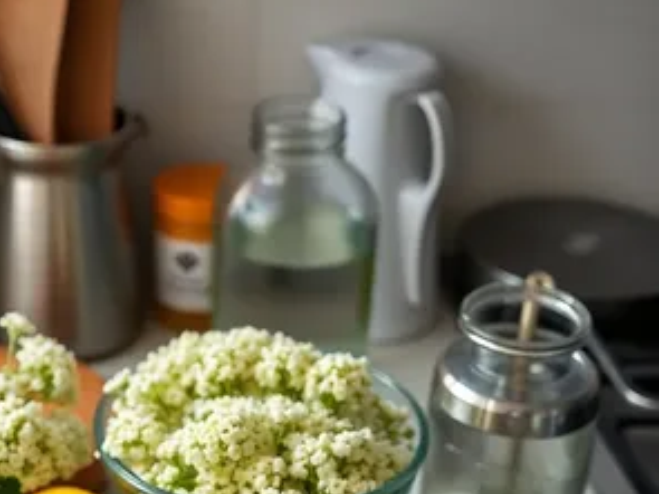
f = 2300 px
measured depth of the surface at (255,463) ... 126 centimetres
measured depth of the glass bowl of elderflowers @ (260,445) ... 126 centimetres
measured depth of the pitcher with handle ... 159 centimetres
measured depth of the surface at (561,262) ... 164 centimetres
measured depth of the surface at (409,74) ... 154 centimetres
